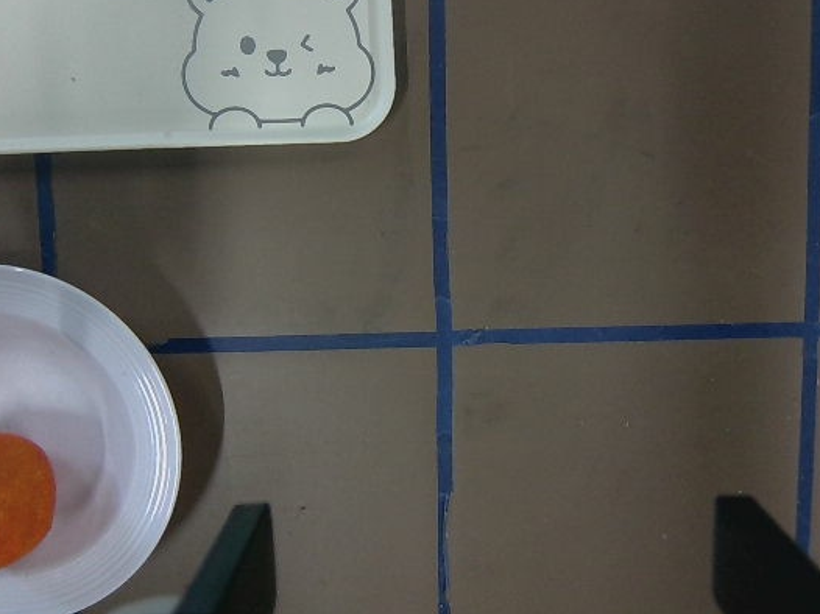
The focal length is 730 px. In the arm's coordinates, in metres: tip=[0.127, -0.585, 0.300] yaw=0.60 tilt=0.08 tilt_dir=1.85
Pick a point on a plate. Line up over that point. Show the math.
Plate: pixel (55, 371)
Spot straight below the gripper: (444, 325)
Error right in the image ≈ -0.244 m
Error up in the image ≈ -0.020 m
Image right, in the arm's axes = (cos(yaw), sin(yaw)) = (cos(0.60), sin(0.60)) = (0.825, 0.565)
Image up, in the arm's axes = (-sin(yaw), cos(yaw)) = (-0.565, 0.825)
Move = error right × image right + error up × image up = -0.244 × (0.825, 0.565) + (-0.020) × (-0.565, 0.825) = (-0.190, -0.154) m
Goal = tip + move = (0.127, -0.585) + (-0.190, -0.154) = (-0.063, -0.739) m
Distance to move = √((-0.190)² + (-0.154)²) = 0.245 m
Already lined up (within 0.02 m)? 0.245 ≥ 0.02, so no
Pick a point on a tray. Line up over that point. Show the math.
Tray: pixel (117, 13)
Spot straight below the gripper: (444, 325)
Error right in the image ≈ -0.194 m
Error up in the image ≈ 0.198 m
Image right, in the arm's axes = (cos(yaw), sin(yaw)) = (cos(0.60), sin(0.60)) = (0.825, 0.565)
Image up, in the arm's axes = (-sin(yaw), cos(yaw)) = (-0.565, 0.825)
Move = error right × image right + error up × image up = -0.194 × (0.825, 0.565) + 0.198 × (-0.565, 0.825) = (-0.272, 0.054) m
Goal = tip + move = (0.127, -0.585) + (-0.272, 0.054) = (-0.145, -0.531) m
Distance to move = √((-0.272)² + 0.054²) = 0.277 m
Already lined up (within 0.02 m)? 0.277 ≥ 0.02, so no
